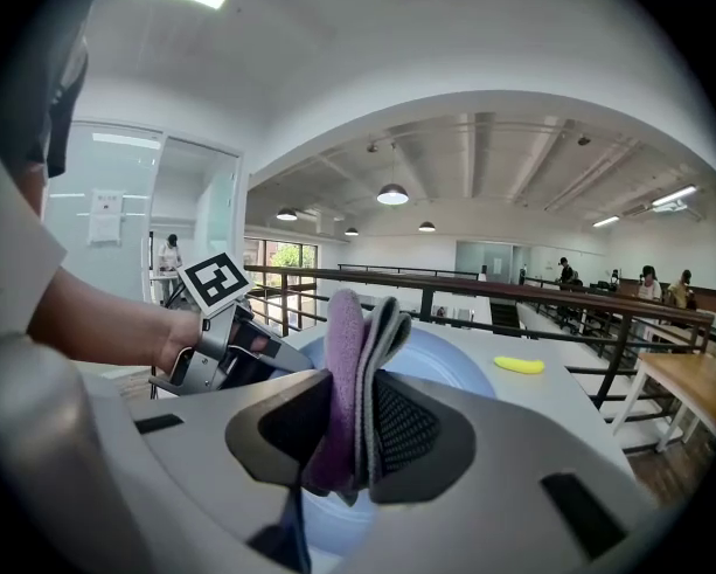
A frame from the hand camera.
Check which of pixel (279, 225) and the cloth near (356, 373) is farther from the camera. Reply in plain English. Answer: Of pixel (279, 225) and the cloth near (356, 373), the camera is farther from pixel (279, 225).
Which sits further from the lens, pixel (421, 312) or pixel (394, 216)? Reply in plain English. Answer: In this photo, of pixel (394, 216) and pixel (421, 312), the more distant one is pixel (394, 216).
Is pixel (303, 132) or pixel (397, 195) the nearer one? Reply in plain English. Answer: For pixel (303, 132) versus pixel (397, 195), closer to the camera is pixel (303, 132).
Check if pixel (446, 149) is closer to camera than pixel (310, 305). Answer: Yes
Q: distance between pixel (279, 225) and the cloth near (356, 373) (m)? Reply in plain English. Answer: In the real scene, pixel (279, 225) and the cloth near (356, 373) are separated by 6.07 m, point to point.
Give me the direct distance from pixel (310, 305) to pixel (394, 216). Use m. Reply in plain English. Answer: The Euclidean distance from pixel (310, 305) to pixel (394, 216) measures 4.86 m.
